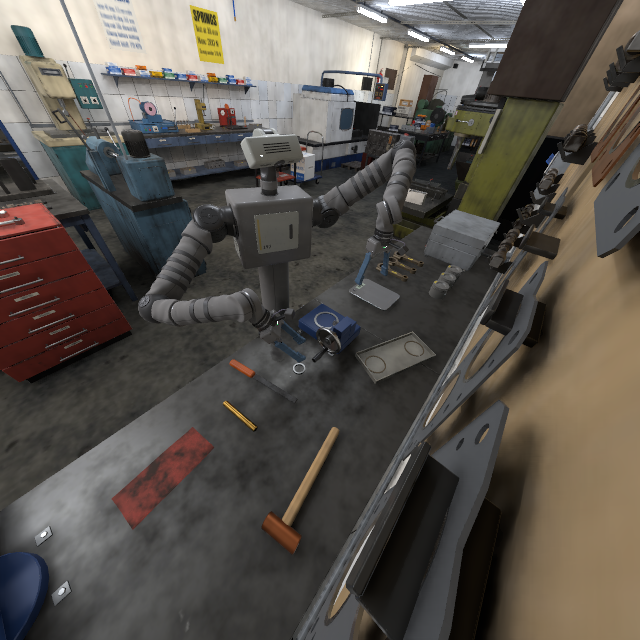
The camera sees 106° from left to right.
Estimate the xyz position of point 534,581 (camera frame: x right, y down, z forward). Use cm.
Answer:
(6.2, 7.5, 6.9)

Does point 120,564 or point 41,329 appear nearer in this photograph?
point 120,564

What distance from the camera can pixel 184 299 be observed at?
94.44 inches

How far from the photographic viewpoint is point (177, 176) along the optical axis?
446.1cm

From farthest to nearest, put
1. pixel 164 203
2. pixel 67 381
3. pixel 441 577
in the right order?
1. pixel 164 203
2. pixel 67 381
3. pixel 441 577

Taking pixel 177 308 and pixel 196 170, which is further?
pixel 196 170

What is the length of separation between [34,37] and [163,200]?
326.9cm

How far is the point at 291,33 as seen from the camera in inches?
206.69

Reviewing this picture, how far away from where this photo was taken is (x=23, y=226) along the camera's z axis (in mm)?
1320

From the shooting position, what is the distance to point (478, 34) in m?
5.975

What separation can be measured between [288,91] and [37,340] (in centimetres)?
716.7

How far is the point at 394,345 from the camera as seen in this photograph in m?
1.012

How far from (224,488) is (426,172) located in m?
8.865

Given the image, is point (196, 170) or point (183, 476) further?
point (196, 170)

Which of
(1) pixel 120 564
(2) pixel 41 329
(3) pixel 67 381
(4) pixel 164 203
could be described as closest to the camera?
(1) pixel 120 564

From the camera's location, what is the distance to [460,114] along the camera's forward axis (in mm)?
3058

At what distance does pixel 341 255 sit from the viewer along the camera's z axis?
326.0 centimetres

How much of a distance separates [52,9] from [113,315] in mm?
4450

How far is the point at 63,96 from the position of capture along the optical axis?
9.998 feet

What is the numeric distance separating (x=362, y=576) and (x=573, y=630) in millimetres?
51

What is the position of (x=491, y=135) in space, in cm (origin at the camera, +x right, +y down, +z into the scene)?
(192.2, -206.8, 270.1)

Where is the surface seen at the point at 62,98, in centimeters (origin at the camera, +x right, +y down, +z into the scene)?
(-326.9, -281.2, 306.0)

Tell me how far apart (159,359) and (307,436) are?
1676 mm
